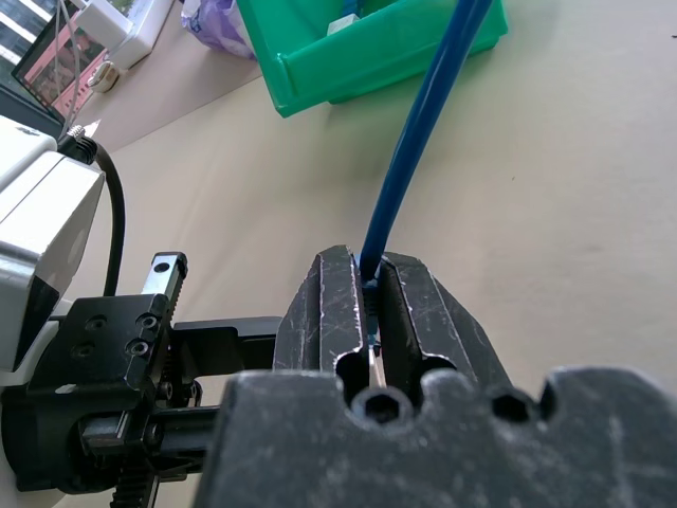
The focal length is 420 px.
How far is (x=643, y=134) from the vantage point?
138 millimetres

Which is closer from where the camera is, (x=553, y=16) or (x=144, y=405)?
(x=144, y=405)

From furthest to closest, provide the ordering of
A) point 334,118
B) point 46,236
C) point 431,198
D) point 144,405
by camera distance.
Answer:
point 334,118
point 431,198
point 144,405
point 46,236

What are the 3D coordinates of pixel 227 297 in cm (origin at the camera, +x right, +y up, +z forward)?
(-5.6, -2.4, 23.0)

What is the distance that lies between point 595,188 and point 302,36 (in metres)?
0.168

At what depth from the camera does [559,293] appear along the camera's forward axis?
0.133m

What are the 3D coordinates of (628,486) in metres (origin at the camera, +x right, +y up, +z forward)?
(0.028, -0.021, 0.038)

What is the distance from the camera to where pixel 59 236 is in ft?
0.291

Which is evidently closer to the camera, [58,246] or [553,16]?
[58,246]

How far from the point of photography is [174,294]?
0.146 metres

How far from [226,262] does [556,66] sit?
0.191 m

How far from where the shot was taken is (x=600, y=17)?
0.168 metres

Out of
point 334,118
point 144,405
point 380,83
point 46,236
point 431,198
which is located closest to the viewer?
point 46,236

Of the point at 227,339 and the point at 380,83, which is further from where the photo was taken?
the point at 380,83

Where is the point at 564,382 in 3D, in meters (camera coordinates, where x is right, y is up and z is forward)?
(0.028, -0.015, 0.049)

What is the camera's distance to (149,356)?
0.366ft

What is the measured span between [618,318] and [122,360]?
5.44 inches

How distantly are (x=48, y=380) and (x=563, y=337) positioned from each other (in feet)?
0.465

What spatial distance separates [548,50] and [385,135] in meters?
0.080

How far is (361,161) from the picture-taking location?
21.7 cm

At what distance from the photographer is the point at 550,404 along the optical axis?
4.8 cm

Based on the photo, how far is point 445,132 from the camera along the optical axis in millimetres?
192

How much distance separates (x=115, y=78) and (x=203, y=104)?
0.291 metres
